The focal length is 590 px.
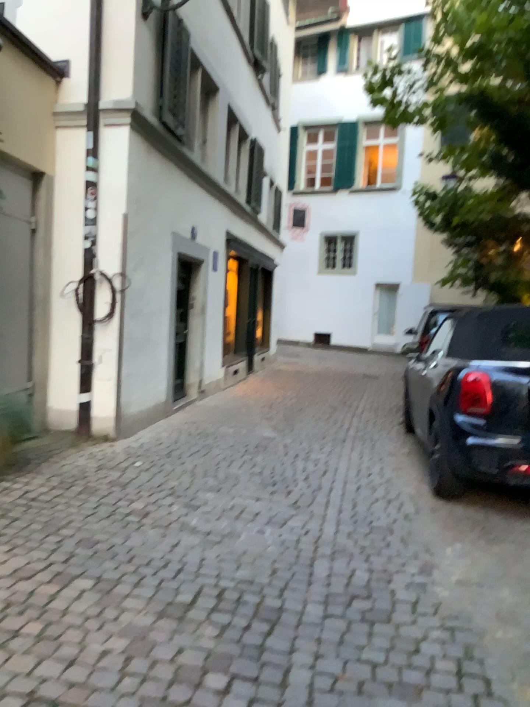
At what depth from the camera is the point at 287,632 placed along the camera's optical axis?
239 cm

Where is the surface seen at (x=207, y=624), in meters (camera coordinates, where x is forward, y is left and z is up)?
(2.40, 0.23, -1.14)

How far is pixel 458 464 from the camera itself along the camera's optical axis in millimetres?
3895

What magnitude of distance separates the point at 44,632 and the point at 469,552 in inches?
88.1

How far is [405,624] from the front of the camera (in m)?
2.49

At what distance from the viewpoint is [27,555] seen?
9.47ft

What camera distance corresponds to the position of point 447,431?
13.0 feet

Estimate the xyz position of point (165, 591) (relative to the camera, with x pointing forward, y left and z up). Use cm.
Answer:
(264, 44, -111)

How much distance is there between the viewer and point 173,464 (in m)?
4.66

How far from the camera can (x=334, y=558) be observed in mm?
3139

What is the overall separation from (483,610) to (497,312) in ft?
7.53

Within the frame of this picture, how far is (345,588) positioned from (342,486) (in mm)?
1670

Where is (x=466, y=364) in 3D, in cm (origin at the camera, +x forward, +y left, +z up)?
(404, -140, -13)

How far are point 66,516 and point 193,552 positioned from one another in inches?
33.7

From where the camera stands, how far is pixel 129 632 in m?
2.29

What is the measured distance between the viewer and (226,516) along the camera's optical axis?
364 cm

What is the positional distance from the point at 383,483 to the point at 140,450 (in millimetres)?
2035
